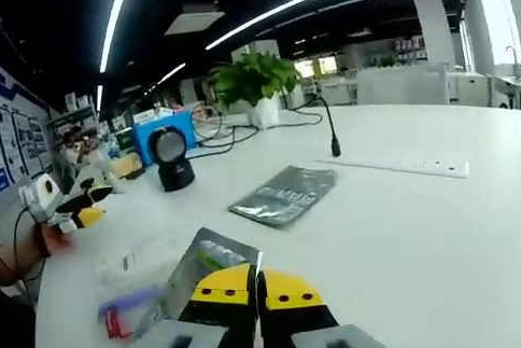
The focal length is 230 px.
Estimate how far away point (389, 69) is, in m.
0.877
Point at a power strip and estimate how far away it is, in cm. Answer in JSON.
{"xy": [453, 167], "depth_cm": 27.8}
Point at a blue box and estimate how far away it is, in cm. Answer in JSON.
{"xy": [181, 121], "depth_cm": 80.4}
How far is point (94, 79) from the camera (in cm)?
451.9
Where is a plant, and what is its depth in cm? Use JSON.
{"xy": [257, 74], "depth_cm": 82.3}
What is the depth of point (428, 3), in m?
3.093
